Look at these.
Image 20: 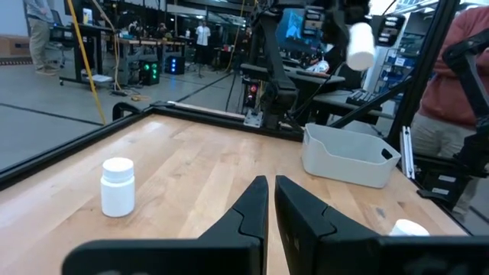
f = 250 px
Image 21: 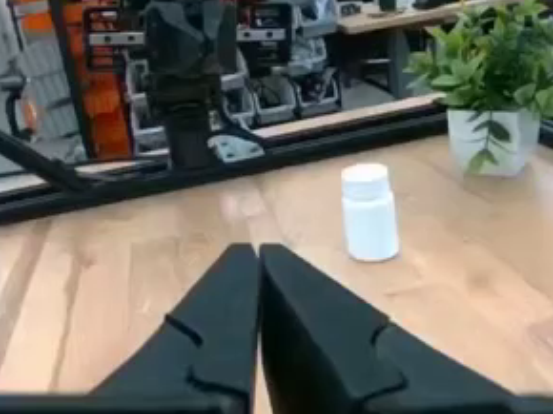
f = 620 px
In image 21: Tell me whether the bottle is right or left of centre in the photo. right
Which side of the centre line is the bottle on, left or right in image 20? left
